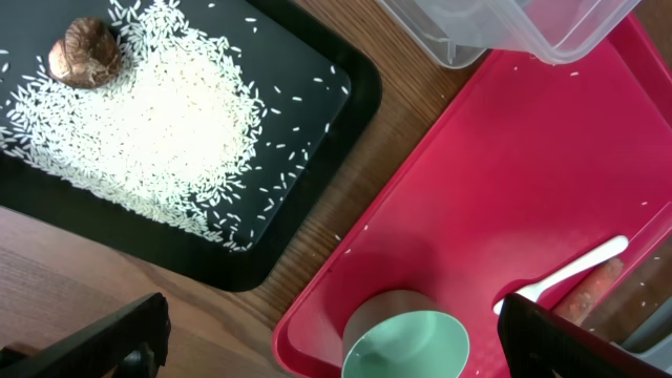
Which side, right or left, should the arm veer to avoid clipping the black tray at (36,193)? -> Right.
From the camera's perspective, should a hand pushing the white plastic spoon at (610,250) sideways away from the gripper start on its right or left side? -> Left.
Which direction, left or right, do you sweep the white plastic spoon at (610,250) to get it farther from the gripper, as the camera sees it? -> Right.
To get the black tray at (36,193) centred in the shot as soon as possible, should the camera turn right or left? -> Left.
